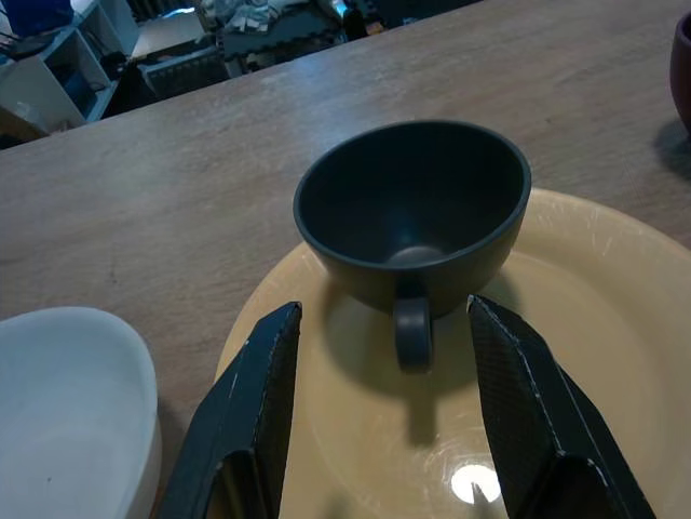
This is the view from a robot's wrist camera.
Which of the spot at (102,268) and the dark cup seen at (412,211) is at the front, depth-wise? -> dark cup seen at (412,211)
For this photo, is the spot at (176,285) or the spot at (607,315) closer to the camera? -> spot at (607,315)
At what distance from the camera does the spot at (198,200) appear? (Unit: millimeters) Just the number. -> 362
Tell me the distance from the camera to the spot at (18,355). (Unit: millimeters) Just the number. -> 226
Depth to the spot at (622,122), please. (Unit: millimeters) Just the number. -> 308
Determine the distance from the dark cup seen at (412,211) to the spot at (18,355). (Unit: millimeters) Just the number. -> 217
